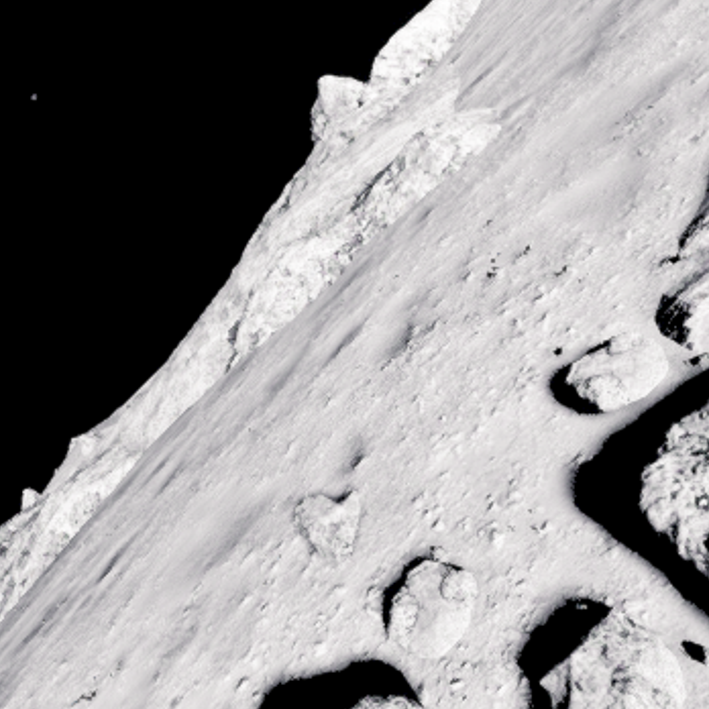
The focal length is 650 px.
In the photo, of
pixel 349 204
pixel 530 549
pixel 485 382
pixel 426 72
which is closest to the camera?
pixel 530 549

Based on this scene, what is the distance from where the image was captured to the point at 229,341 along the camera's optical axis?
11.7 meters

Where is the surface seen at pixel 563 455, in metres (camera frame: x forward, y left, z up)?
(4.04, -1.15, -0.54)

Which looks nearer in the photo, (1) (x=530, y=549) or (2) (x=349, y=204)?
(1) (x=530, y=549)

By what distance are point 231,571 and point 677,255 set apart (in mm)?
4039

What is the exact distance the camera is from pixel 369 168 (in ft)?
40.3

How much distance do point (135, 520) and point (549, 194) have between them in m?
6.27

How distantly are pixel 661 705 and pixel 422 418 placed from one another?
2.60 meters

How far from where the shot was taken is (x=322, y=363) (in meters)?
7.22

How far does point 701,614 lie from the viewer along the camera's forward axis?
3.02m

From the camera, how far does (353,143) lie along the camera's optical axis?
52.2ft

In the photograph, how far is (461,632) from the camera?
346 centimetres

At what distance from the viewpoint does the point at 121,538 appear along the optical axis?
830 cm

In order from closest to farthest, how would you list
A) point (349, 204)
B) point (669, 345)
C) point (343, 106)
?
point (669, 345)
point (349, 204)
point (343, 106)

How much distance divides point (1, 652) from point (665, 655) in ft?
29.1

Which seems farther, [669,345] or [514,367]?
[514,367]

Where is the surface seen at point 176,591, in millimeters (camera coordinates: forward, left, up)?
(5874, 1593, -2040)

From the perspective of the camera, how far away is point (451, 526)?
418 cm

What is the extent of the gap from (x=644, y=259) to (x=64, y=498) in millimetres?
11268

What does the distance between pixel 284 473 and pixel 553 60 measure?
25.0 ft

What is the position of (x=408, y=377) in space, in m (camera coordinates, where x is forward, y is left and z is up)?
(5.68, -0.42, -0.16)

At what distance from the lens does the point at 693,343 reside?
4.01 meters
